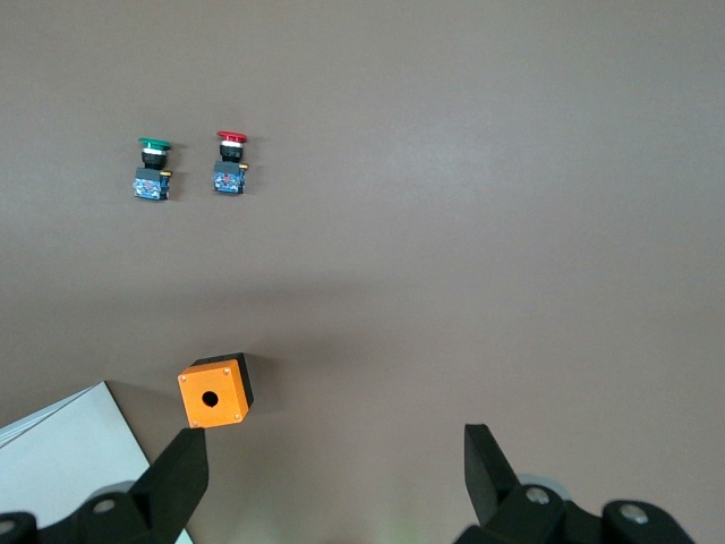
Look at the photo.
1. What's the depth to point (x=397, y=513) (millimetres)? Answer in a sentence.
Point (x=397, y=513) has a depth from the camera of 665 mm.
2. Quick one: depth of point (x=443, y=262) (millimetres)? Answer in a sentence.
The depth of point (x=443, y=262) is 609 mm.
3. How far back from the lens is point (x=248, y=296) (millimetres)? Answer in a sentence.
The range from the camera to point (x=248, y=296) is 619 mm.
4. How far away from the viewer does point (x=51, y=239) sit (millimetres)? Answer in a sentence.
From the viewpoint of this photo, point (x=51, y=239) is 610 mm away.
5. What depth does the camera see point (x=685, y=499) at (millimetres)? Answer in a sentence.
In this image, the depth of point (x=685, y=499) is roughly 654 mm.
6. Point (x=705, y=404) — depth (millimetres)? Answer in a sentence.
The distance from the camera to point (x=705, y=404) is 633 mm.
7. Estimate depth: point (x=310, y=380). Use millimetres. Answer in a sentence.
The camera sees point (x=310, y=380) at a depth of 635 mm.
